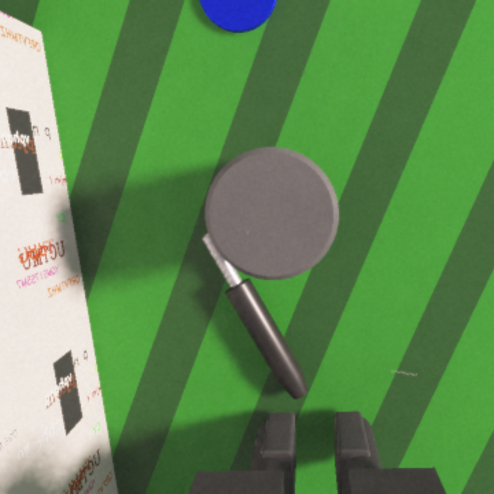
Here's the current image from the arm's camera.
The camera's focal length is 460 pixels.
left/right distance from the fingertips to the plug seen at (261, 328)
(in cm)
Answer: Best guess: 1.6 centimetres to the left.
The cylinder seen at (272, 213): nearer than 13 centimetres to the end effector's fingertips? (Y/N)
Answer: Y
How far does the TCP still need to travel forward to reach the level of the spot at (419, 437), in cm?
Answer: 0.5 centimetres in the pointing direction.
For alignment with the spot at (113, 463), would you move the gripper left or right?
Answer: Easy: left.
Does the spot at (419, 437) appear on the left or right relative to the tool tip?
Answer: For the spot at (419, 437), it's right.
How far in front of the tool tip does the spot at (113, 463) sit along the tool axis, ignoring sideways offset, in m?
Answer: The spot at (113, 463) is 0.005 metres ahead.
